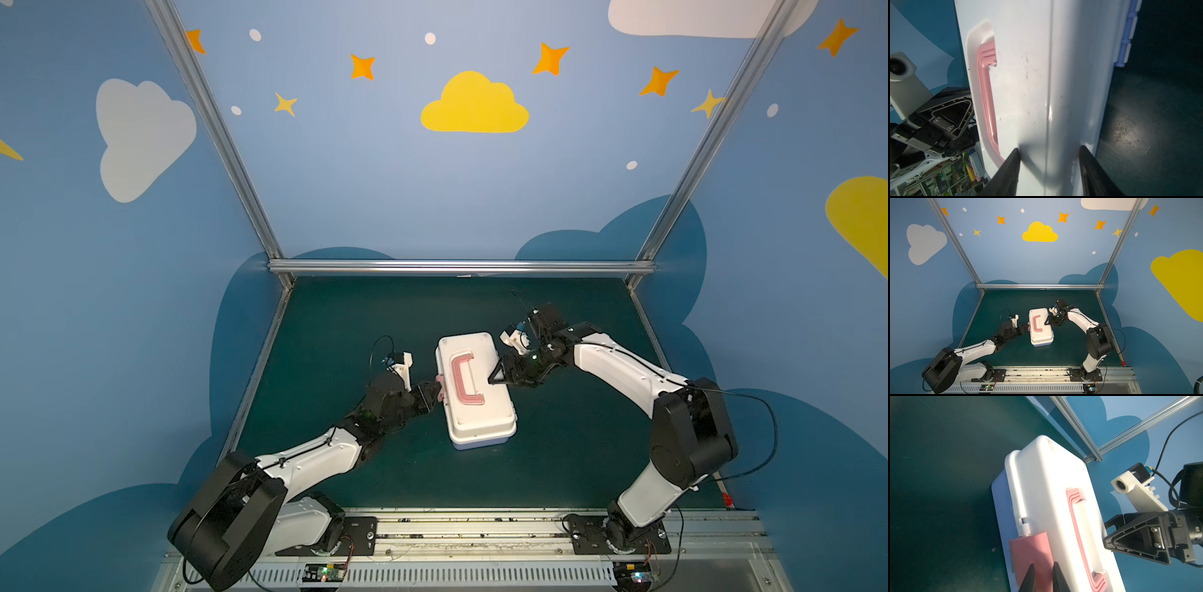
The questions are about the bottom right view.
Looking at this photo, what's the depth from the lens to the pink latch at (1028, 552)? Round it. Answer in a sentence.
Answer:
In this image, the depth of the pink latch at (1028, 552) is roughly 9 cm.
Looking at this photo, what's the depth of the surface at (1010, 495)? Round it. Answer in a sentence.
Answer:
In this image, the depth of the surface at (1010, 495) is roughly 14 cm.
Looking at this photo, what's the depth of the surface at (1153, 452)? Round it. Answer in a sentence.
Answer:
In this image, the depth of the surface at (1153, 452) is roughly 55 cm.
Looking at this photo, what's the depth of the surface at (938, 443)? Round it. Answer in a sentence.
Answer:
In this image, the depth of the surface at (938, 443) is roughly 15 cm.
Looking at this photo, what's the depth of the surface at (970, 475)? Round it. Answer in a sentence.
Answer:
In this image, the depth of the surface at (970, 475) is roughly 17 cm.
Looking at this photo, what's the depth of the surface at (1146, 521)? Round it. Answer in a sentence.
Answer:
In this image, the depth of the surface at (1146, 521) is roughly 15 cm.
